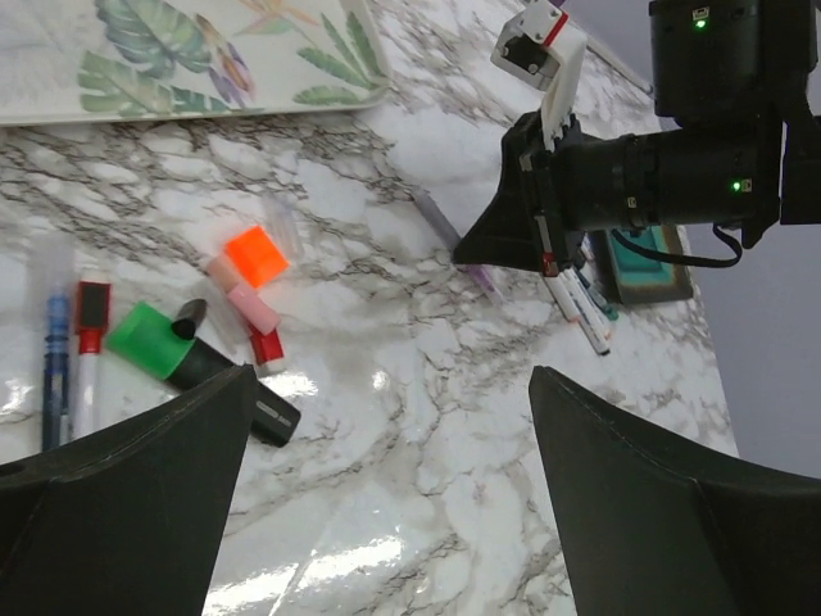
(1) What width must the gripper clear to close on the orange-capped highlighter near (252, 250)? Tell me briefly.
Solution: Probably around 2.5cm.
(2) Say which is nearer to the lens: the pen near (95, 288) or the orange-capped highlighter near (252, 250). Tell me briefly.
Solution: The pen, by the look of it.
